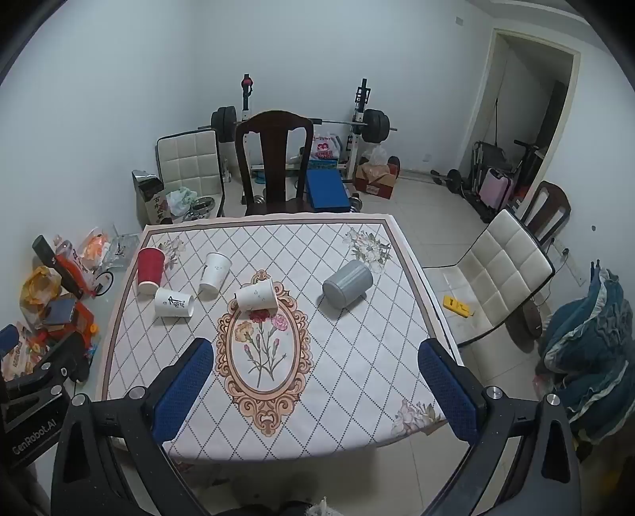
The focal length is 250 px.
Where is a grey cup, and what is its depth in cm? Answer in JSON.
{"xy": [347, 284], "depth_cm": 54.5}
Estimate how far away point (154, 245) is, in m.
0.670
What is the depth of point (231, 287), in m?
0.600
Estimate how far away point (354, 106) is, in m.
1.941
